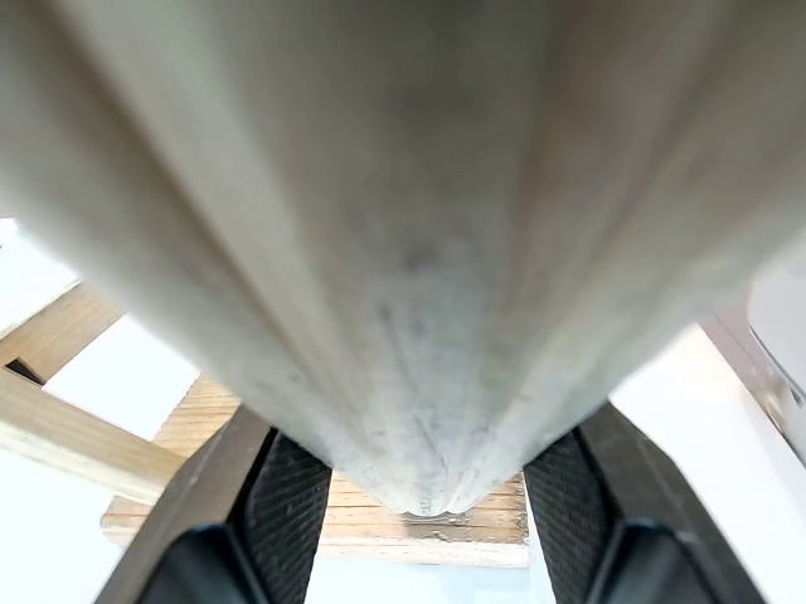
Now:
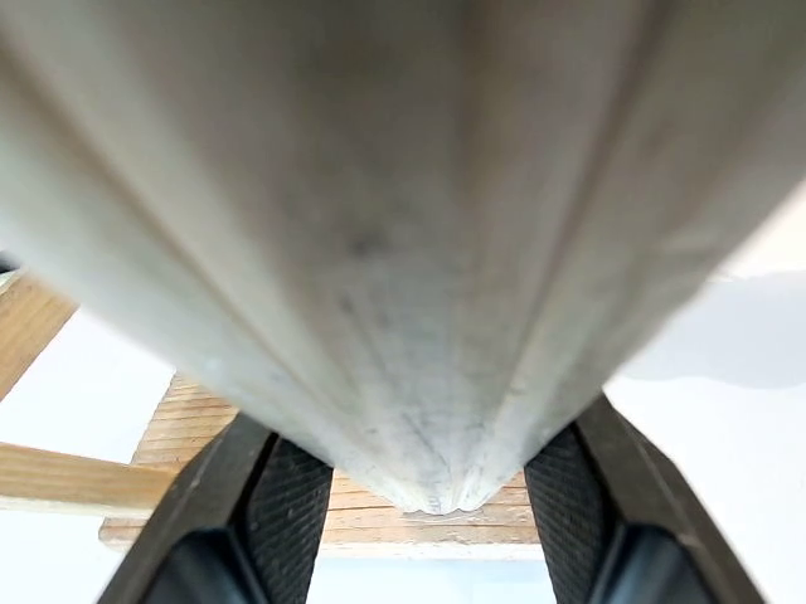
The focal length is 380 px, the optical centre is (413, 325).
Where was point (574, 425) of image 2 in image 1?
on the gripper
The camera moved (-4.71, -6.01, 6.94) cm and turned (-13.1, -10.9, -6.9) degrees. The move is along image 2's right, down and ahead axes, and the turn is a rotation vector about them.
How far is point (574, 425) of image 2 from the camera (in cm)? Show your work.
Match in image 1: it moves with the camera, so can't triangulate
Depth by eye ≈ 6.6 cm
